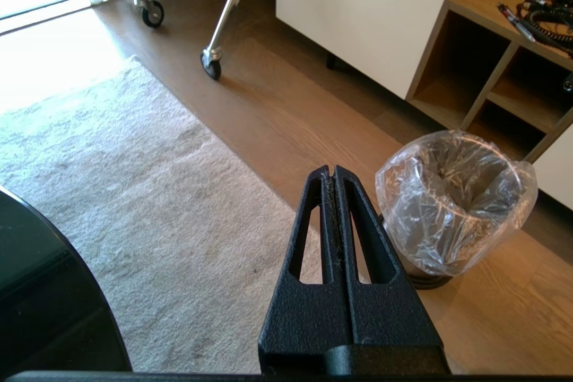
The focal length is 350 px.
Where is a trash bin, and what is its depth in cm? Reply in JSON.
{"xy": [436, 186], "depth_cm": 63.1}
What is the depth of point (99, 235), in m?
0.861
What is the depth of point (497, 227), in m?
0.575
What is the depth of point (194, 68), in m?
1.266
